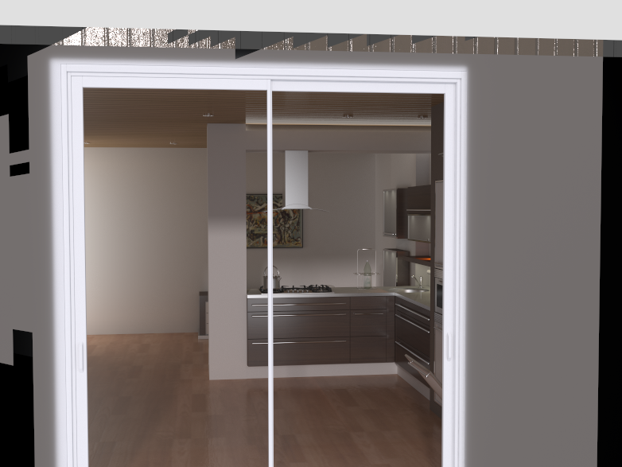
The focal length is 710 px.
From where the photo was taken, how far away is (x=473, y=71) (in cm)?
417

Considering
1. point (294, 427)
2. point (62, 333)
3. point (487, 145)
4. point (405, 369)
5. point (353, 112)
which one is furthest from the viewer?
point (405, 369)

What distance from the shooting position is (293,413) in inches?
245

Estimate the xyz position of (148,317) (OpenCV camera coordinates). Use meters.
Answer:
(-2.37, 1.22, 10.17)

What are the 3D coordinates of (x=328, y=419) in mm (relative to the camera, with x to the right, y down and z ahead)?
(152, 1595, 6049)

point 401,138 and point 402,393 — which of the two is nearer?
point 402,393

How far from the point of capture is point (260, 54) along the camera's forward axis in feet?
13.0

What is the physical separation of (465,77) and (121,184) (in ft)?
22.7

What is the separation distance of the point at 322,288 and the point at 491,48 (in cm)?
392

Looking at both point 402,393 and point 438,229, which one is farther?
point 402,393

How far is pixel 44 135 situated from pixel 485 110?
251 cm

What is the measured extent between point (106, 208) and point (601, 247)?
7386 millimetres

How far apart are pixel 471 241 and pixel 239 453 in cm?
238

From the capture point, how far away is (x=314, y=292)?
7.56 metres

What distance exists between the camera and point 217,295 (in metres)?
7.40

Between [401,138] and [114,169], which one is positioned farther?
[114,169]

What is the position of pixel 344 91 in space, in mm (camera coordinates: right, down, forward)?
(190, -824, 4102)

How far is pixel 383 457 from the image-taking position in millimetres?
5150

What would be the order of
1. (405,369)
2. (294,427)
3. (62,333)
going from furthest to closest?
(405,369), (294,427), (62,333)

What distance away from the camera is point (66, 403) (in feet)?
12.7

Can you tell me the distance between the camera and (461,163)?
417cm

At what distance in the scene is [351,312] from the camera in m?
7.56

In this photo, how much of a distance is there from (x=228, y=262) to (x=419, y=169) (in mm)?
2497
